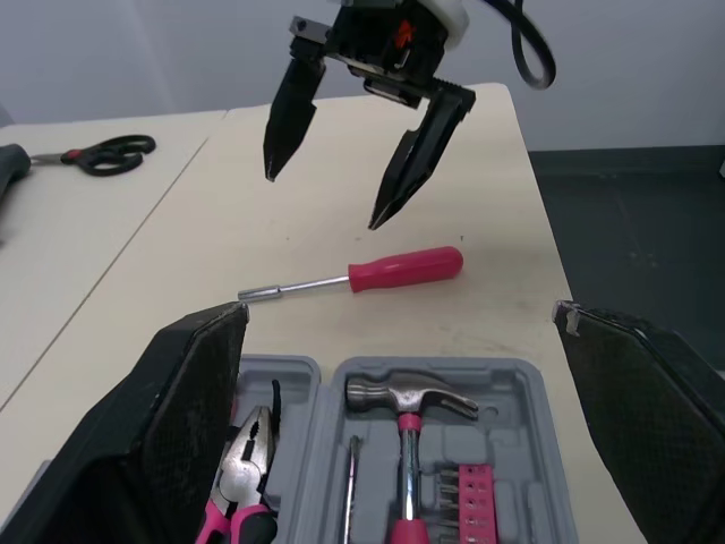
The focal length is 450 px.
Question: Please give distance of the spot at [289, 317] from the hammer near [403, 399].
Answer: Approximately 0.121 m.

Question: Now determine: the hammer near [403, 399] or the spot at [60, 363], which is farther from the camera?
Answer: That's the spot at [60, 363].

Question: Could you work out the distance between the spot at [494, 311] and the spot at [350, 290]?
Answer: Close to 0.108 m.

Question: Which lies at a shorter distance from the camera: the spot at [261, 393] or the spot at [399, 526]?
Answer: It looks like the spot at [399, 526] is nearer.

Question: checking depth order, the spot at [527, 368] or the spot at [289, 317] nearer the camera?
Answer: It looks like the spot at [527, 368] is nearer.

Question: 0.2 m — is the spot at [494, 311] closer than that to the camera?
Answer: Nope.

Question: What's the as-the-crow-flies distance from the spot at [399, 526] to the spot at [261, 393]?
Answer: About 0.117 m apart.

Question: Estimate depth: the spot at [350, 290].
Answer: About 0.346 m.

